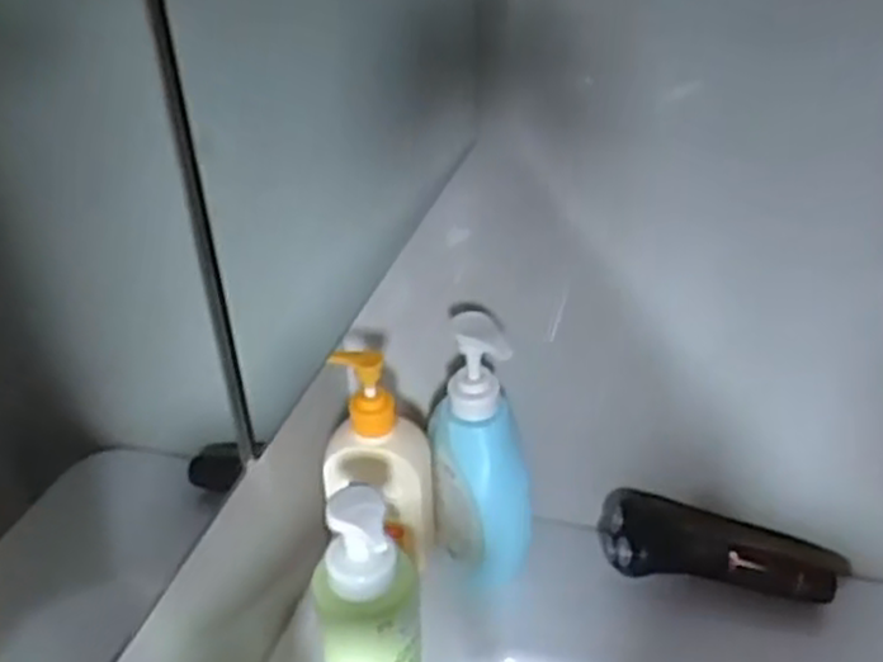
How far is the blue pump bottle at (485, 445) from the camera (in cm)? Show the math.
Edges: (466, 304), (492, 584)
Real span ≈ 19.7 cm
Apparent span = √((492 − 466)² + (584 − 304)²) = 281 px
Focal length ≈ 940 px
Depth = focal length × real span / apparent span = 940 × 19.7 / 281 = 65.9 cm
